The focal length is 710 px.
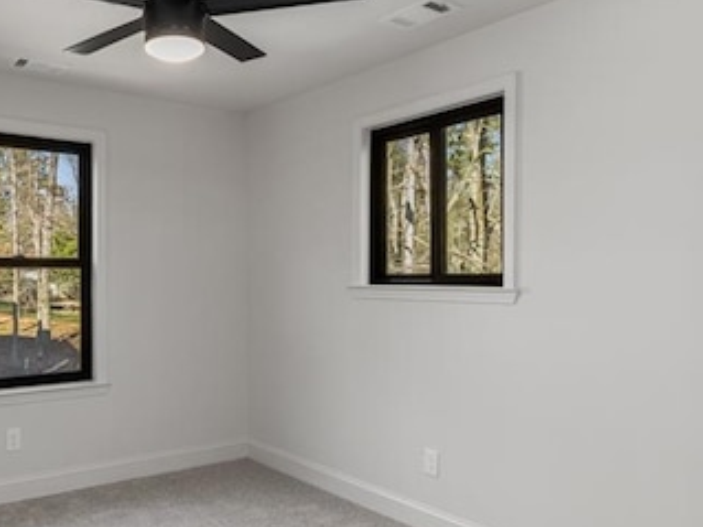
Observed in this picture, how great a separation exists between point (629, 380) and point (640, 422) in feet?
0.51

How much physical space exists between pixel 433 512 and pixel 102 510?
5.53 feet

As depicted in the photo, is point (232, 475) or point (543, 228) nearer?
point (543, 228)

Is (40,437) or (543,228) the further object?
(40,437)

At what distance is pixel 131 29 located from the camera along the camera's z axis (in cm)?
236

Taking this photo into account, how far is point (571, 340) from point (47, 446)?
9.09 feet

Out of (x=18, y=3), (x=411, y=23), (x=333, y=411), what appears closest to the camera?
(x=18, y=3)

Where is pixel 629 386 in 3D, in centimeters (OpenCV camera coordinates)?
(101, 46, 289)

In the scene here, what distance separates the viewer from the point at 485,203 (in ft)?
11.6

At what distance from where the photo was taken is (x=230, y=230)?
4691mm

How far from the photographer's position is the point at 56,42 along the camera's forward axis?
10.6 ft

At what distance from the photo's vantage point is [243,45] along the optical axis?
2506 millimetres

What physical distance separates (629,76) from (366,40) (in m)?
1.17

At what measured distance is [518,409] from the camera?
3.25m

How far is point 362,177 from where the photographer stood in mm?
3987

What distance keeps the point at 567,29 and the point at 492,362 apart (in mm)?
1419

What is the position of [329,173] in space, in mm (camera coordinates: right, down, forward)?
(-143, -520, 4170)

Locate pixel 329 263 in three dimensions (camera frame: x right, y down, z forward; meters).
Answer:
(-0.14, 0.00, 4.17)

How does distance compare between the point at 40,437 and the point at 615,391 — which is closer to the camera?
the point at 615,391

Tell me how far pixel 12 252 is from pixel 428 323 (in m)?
2.31

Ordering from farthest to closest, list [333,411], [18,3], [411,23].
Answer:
[333,411]
[411,23]
[18,3]

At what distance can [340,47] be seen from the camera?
11.7ft

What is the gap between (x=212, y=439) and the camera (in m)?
4.58
